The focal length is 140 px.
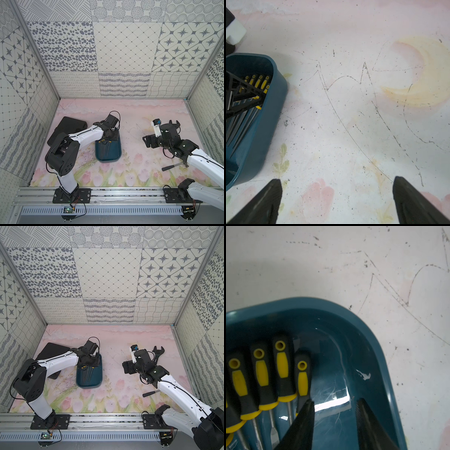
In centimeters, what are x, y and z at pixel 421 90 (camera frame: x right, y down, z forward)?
(15.8, -3.8, 25.9)

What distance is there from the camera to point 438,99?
0.817ft

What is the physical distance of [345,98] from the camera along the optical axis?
284mm

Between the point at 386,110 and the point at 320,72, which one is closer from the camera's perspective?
the point at 386,110

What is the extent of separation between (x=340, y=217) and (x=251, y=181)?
7.33 inches

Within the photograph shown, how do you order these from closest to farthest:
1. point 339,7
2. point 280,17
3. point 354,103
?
point 354,103, point 339,7, point 280,17

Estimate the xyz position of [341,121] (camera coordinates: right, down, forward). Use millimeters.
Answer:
(7, 16, 273)

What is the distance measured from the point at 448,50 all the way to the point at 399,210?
1.014 feet

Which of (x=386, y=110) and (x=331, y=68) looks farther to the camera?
(x=331, y=68)

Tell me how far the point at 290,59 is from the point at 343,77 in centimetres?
15.0

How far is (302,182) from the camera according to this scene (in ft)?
0.833

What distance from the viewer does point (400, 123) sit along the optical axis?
25.0 cm

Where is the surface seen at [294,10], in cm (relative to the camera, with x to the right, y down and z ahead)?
(-12.8, -28.2, 39.2)

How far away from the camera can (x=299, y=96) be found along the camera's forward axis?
308 mm

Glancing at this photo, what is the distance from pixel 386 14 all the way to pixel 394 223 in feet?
1.297

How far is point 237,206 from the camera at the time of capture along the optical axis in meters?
0.265

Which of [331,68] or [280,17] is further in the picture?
[280,17]

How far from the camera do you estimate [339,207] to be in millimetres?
232

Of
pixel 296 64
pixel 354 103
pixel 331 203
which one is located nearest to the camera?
pixel 331 203

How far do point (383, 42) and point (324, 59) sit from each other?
0.139 m

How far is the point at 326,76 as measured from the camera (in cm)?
30.8

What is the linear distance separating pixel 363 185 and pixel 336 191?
4.8cm

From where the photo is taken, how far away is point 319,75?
31.3cm
